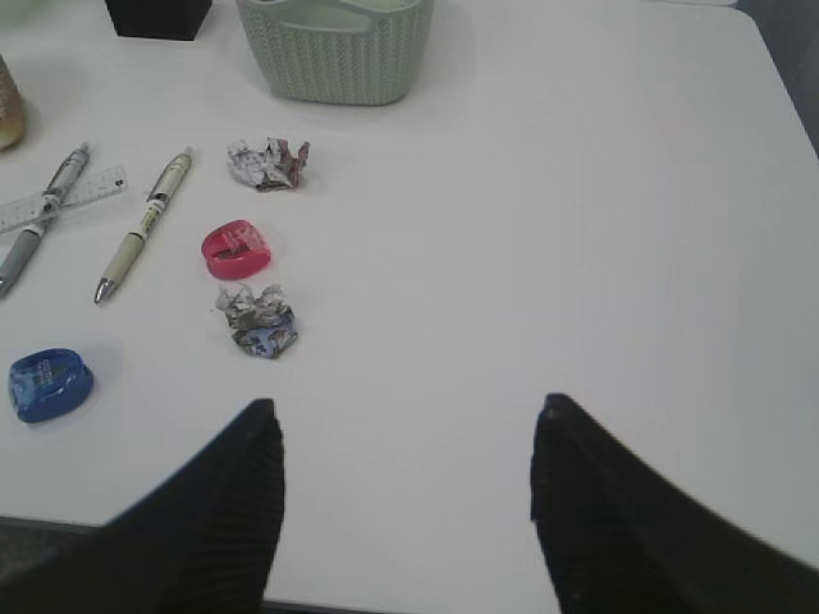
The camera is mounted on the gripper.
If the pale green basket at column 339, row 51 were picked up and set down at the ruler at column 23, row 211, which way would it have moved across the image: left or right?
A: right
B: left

B

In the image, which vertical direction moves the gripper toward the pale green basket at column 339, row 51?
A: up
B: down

A

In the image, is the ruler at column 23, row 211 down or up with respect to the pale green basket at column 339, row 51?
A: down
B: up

A

